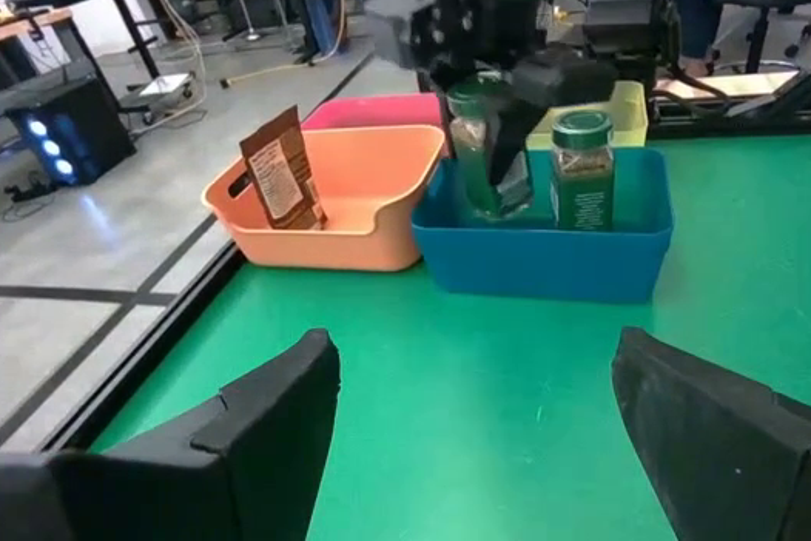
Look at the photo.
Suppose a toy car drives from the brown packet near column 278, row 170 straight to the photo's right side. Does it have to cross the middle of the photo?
yes

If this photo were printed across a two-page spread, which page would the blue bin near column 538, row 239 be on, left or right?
right

